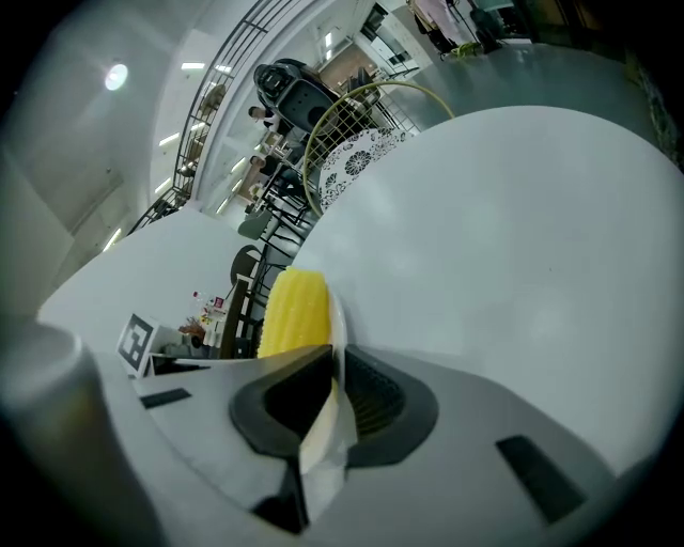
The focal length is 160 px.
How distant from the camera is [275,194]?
2.55 m

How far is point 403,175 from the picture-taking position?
0.510 feet

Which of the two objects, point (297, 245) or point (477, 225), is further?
point (297, 245)

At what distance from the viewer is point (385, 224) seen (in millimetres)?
154

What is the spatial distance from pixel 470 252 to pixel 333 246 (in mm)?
152

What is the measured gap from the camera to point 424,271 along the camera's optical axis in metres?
0.11

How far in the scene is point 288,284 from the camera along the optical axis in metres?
0.13

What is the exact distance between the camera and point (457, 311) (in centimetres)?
8.4

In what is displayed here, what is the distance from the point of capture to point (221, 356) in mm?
644

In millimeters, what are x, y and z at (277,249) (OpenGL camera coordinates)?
(-906, 283, -2208)

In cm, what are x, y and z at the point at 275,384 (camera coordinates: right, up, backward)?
(-2.8, -4.8, -5.7)

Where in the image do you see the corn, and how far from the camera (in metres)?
(292, 311), 0.122 metres

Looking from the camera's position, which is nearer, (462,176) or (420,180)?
(462,176)

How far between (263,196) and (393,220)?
8.244 feet

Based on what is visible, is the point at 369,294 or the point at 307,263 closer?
the point at 369,294

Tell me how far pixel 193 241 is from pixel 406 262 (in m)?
3.67

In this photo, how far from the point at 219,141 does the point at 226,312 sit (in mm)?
4874

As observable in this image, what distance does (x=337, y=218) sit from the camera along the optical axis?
0.22 m
